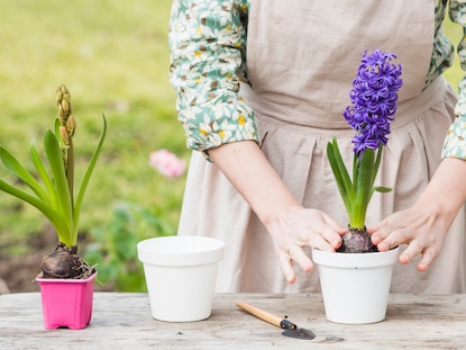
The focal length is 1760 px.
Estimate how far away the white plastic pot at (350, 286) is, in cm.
241.8
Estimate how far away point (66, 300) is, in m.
2.398
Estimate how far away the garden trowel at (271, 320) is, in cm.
239.5
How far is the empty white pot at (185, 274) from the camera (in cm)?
242.5
